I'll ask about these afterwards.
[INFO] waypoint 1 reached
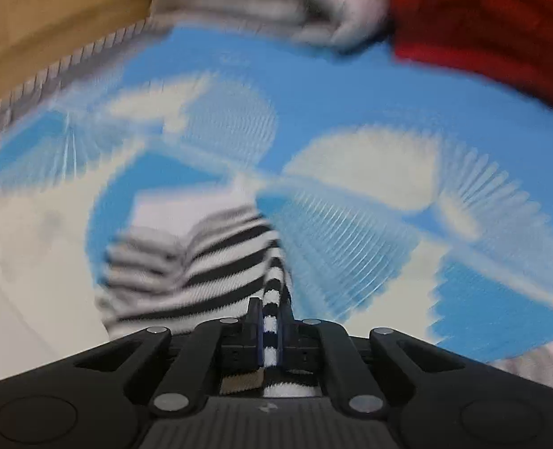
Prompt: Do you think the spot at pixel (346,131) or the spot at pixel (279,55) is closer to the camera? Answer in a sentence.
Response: In the depth comparison of the spot at pixel (346,131) and the spot at pixel (279,55), the closer one is the spot at pixel (346,131).

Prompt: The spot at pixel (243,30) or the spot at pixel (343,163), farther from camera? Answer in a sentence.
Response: When the spot at pixel (243,30) and the spot at pixel (343,163) are compared by camera distance, the farther is the spot at pixel (243,30).

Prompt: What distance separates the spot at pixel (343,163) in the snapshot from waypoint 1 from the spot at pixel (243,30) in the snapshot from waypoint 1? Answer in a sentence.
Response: The distance of the spot at pixel (343,163) in the snapshot from waypoint 1 from the spot at pixel (243,30) in the snapshot from waypoint 1 is about 45.0 cm.

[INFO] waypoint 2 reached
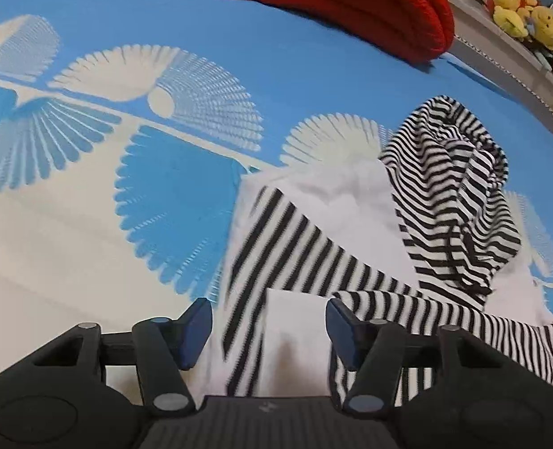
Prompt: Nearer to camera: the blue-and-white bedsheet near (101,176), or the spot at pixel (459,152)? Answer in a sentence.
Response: Looking at the blue-and-white bedsheet near (101,176) and the spot at pixel (459,152), the camera sits closer to the blue-and-white bedsheet near (101,176).

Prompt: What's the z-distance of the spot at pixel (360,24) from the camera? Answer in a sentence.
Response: Seen from the camera, the spot at pixel (360,24) lies at a depth of 57.2 cm.

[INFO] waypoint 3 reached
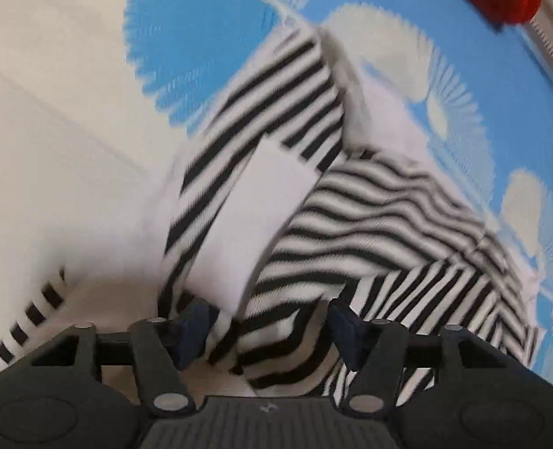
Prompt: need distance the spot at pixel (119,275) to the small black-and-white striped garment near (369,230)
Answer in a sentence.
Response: The small black-and-white striped garment near (369,230) lies at a distance from the spot at pixel (119,275) of about 14.5 cm.

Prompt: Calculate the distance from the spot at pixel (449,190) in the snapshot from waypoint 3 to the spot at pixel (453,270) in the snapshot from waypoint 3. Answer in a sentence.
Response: From the spot at pixel (449,190) in the snapshot from waypoint 3 to the spot at pixel (453,270) in the snapshot from waypoint 3 it is 7.1 cm.

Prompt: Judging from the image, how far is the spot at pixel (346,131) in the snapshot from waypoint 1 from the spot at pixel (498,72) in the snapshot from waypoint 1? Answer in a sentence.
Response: The direct distance between the spot at pixel (346,131) in the snapshot from waypoint 1 and the spot at pixel (498,72) in the snapshot from waypoint 1 works out to 36.5 cm.

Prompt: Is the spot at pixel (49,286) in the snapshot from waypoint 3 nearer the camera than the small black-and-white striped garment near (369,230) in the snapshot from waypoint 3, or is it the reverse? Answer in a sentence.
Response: Of the spot at pixel (49,286) in the snapshot from waypoint 3 and the small black-and-white striped garment near (369,230) in the snapshot from waypoint 3, nearest the camera position is the spot at pixel (49,286) in the snapshot from waypoint 3.

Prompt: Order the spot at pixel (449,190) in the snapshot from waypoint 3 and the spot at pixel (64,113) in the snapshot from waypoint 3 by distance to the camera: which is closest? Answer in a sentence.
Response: The nearer to the camera, of the spot at pixel (449,190) in the snapshot from waypoint 3 and the spot at pixel (64,113) in the snapshot from waypoint 3, is the spot at pixel (64,113) in the snapshot from waypoint 3.

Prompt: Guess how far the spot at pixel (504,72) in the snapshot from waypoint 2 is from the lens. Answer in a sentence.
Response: Measured from the camera, the spot at pixel (504,72) in the snapshot from waypoint 2 is 92.3 cm away.

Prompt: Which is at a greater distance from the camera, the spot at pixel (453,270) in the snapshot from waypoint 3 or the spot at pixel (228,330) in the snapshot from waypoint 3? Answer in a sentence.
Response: Between the spot at pixel (228,330) in the snapshot from waypoint 3 and the spot at pixel (453,270) in the snapshot from waypoint 3, the one that lies farther from the camera is the spot at pixel (453,270) in the snapshot from waypoint 3.

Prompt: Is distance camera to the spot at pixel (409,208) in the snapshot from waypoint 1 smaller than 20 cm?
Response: no

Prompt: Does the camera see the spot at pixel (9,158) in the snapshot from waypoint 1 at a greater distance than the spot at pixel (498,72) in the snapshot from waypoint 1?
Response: no

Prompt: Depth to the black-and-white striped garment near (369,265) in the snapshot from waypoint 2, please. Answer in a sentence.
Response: In camera coordinates, the black-and-white striped garment near (369,265) in the snapshot from waypoint 2 has a depth of 30.4 cm.

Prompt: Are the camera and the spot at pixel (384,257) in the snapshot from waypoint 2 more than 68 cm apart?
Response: no

